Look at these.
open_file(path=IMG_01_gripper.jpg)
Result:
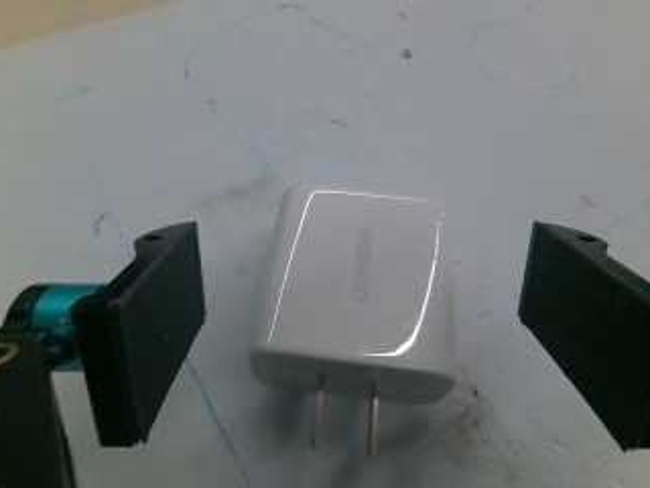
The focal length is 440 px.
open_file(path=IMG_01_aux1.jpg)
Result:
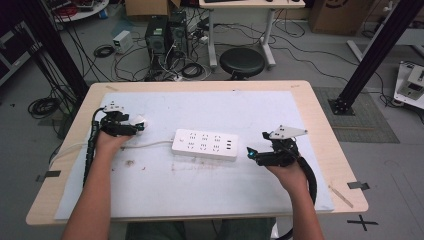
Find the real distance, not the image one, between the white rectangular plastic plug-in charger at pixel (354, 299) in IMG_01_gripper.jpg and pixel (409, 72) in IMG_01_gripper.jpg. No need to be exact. It's about 0.13 m.
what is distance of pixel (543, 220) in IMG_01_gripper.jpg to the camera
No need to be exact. Depth: 0.15 m.
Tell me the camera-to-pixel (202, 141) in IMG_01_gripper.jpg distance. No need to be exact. Close to 0.17 m.
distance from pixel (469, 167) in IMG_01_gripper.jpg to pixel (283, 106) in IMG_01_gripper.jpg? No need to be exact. ~0.08 m
